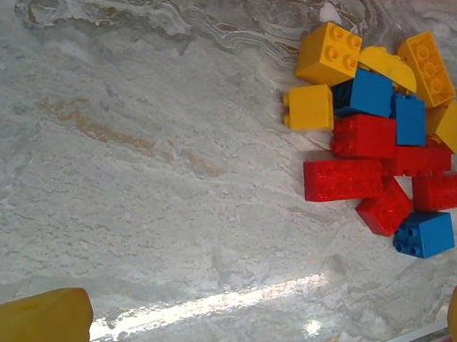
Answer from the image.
Query: To reach the orange-yellow brick at pixel (309, 104), which way would the blue brick at pixel (423, 236) need to slide across the image, right or left?
Result: left
Query: Determine whether the gripper fingers lie to the left or right of the yellow brick at pixel (330, 49) in image coordinates.
Result: left
Query: Looking at the picture, is the blue brick at pixel (423, 236) down or up from the orange-yellow brick at pixel (309, 104)? Just say which.
Result: down
Query: To head to the orange-yellow brick at pixel (309, 104), should the yellow brick at pixel (330, 49) move down or up in the image?
Result: down
